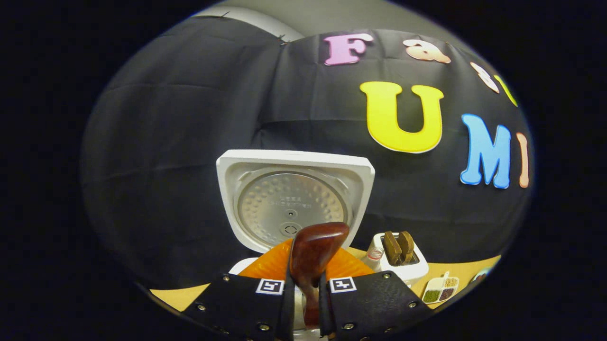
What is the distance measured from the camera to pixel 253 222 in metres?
0.23

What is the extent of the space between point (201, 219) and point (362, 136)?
35.93 inches

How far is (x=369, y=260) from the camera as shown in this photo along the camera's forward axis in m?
0.24

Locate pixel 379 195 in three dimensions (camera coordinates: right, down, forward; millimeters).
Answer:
(274, 90, 507)

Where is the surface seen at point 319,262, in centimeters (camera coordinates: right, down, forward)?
(0.9, 5.9, 7.4)

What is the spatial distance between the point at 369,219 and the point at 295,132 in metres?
0.53

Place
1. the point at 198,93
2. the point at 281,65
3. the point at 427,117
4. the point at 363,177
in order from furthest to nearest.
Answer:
the point at 281,65 > the point at 198,93 > the point at 427,117 > the point at 363,177

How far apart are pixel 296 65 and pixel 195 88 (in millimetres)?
579

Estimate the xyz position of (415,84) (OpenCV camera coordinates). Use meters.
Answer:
(0.440, -0.405, 0.376)

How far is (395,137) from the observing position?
45.3cm

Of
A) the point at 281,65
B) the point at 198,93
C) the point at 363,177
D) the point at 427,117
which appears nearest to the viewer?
the point at 363,177

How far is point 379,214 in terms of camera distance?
510mm

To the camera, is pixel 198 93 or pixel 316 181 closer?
pixel 316 181

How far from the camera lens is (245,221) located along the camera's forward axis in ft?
0.77

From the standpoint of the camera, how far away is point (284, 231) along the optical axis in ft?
0.78

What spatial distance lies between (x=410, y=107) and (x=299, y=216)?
1.852 feet

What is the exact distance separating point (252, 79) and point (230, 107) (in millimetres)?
252

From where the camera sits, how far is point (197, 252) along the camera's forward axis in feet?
2.09

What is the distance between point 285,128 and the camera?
0.69 metres

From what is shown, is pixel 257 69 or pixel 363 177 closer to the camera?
pixel 363 177

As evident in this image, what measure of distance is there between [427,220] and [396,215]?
0.447 ft

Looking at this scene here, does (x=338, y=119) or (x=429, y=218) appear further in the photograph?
(x=338, y=119)

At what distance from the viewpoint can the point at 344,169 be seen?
0.20m
